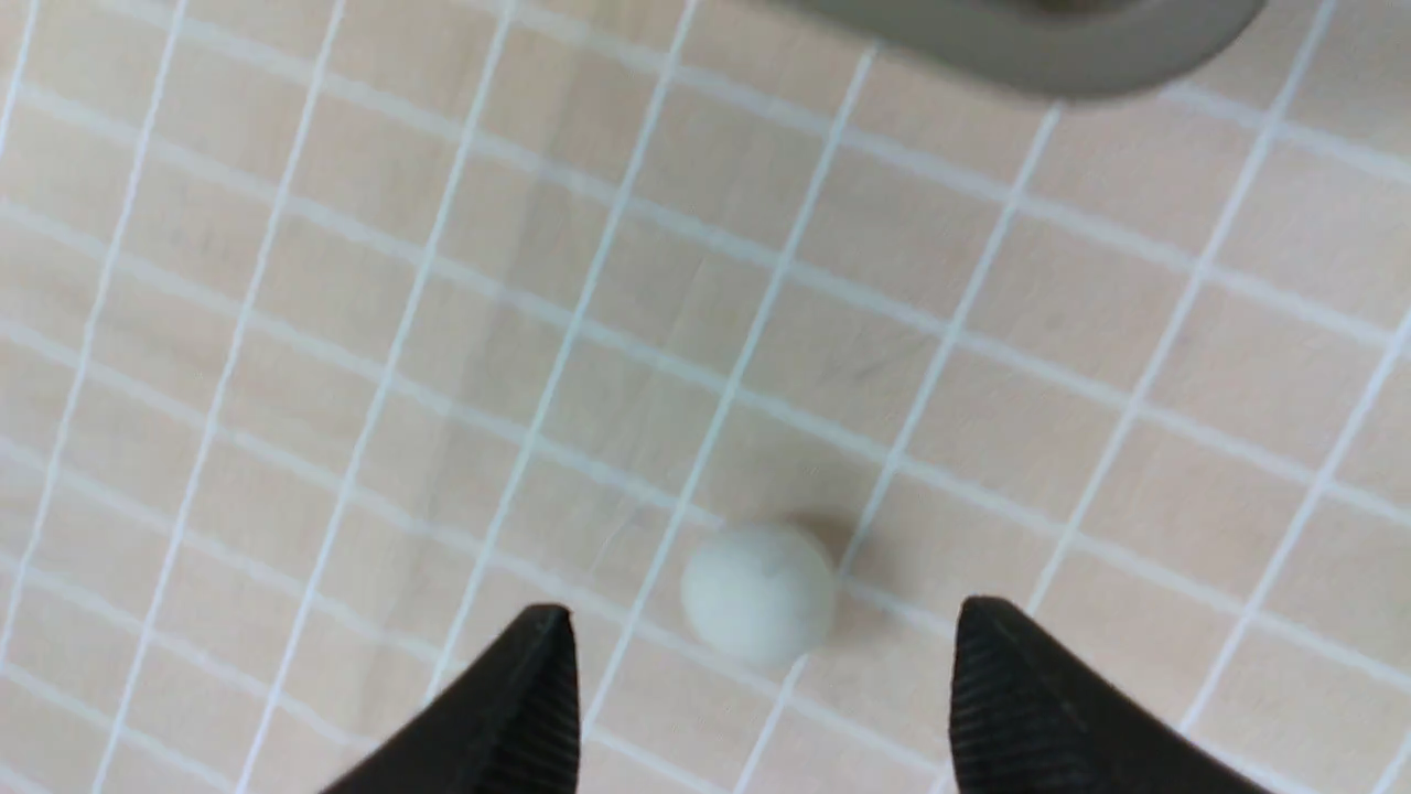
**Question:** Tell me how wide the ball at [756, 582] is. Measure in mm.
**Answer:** 40 mm.

